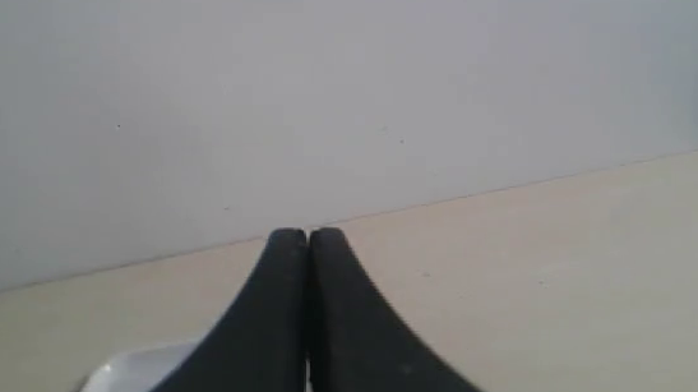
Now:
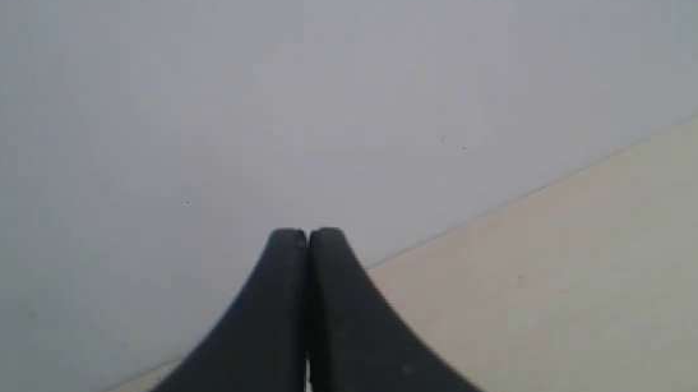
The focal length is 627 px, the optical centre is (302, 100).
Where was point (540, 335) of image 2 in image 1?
[433, 327]
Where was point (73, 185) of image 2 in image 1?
[5, 76]
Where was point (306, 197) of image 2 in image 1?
[241, 147]
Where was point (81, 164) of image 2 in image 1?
[18, 56]
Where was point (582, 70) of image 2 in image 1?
[533, 93]
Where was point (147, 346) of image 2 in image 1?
[42, 255]
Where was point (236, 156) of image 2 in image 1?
[182, 89]
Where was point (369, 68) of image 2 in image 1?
[336, 37]
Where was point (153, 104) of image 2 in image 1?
[110, 14]
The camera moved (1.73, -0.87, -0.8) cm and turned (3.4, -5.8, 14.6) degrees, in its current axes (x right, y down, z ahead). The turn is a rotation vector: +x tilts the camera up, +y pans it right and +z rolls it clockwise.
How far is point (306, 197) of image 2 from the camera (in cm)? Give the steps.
Same point in image 1: (241, 147)
Lens distortion: small
Without the rotation = (241, 147) rotated by (-3.4, 5.8, -14.6) degrees = (322, 190)
Disparity in x = 322 - 306 = 16 px
Pixels from centre = 322 - 302 = 20 px
Depth = (focal length * move right - pixels from centre * move ahead) / disparity = (627 * 1.73 - 20 * (-0.8)) / 16 = (1084.71 - (-16)) / 16 = 1100.71 / 16 = 68.8 cm
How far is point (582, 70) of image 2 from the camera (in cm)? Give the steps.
Same point in image 1: (533, 93)
Lens distortion: small
Without the rotation = (533, 93) rotated by (-3.4, 5.8, -14.6) degrees = (602, 62)
Disparity in x = 602 - 582 = 20 px
Pixels from centre = 602 - 302 = 300 px
Depth = (focal length * move right - pixels from centre * move ahead) / disparity = (627 * 1.73 - 300 * (-0.8)) / 20 = (1084.71 - (-240)) / 20 = 1324.71 / 20 = 66.2 cm
